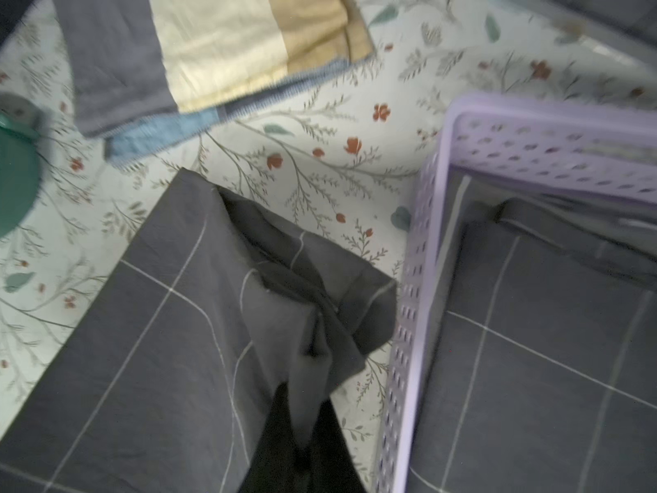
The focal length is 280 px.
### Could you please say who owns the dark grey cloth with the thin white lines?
I'm sorry, but the photo can't tell me who owns that cloth.

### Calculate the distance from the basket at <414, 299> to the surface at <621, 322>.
4.8 inches

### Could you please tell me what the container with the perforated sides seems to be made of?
It seems to be made of plastic.

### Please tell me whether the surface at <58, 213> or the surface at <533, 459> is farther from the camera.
the surface at <58, 213>

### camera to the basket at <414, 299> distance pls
7.2 inches

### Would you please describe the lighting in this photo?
Rather dim and soft.

